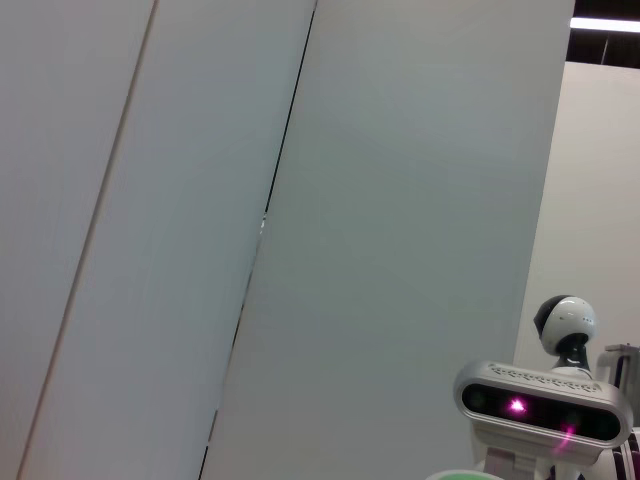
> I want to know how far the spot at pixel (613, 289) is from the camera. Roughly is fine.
It's roughly 3556 mm from the lens.
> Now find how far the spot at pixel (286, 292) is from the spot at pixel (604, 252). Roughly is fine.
The distance is about 3216 mm.
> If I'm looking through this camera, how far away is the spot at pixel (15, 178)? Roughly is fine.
It's roughly 452 mm from the lens.
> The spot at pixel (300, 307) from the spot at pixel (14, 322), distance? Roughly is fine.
They're about 480 mm apart.
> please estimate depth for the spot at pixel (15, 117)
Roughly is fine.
It's about 445 mm away.
